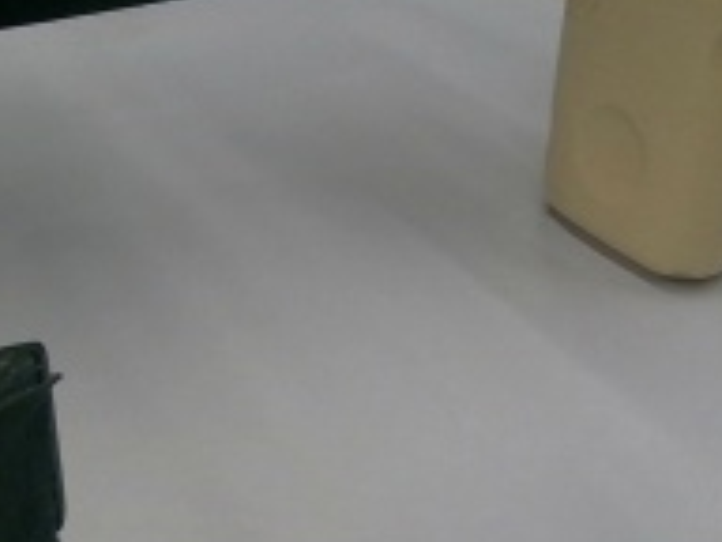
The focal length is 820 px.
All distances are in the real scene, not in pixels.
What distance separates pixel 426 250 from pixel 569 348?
7.1 cm

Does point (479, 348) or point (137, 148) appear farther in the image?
point (137, 148)

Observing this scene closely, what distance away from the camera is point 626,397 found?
245 millimetres

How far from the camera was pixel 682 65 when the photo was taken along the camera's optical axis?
245 mm

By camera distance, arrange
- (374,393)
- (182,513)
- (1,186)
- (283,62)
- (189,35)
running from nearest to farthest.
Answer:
(182,513)
(374,393)
(1,186)
(283,62)
(189,35)

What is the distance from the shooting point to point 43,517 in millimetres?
83

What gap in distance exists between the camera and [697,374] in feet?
0.828

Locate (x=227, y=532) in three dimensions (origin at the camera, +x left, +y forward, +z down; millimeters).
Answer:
(34, 208, 68)

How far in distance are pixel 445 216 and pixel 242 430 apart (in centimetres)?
13.4

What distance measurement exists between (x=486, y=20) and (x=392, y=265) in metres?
0.267

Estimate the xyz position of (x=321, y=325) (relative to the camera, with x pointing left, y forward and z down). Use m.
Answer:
(0.013, 0.275, 0.019)

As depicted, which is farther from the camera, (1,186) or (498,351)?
(1,186)

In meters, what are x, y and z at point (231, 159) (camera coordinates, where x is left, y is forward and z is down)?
(0.058, 0.370, -0.049)

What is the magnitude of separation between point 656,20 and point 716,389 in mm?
113

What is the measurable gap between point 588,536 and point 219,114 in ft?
0.918

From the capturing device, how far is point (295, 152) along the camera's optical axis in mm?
376

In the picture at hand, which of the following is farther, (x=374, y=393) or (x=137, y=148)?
(x=137, y=148)

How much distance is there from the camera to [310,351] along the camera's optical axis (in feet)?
0.867

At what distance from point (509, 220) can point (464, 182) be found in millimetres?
34

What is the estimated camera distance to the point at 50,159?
37.2 cm

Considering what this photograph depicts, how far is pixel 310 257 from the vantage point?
0.308 meters

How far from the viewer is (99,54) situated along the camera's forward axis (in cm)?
47.1

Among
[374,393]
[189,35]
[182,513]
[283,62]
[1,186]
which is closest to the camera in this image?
[182,513]
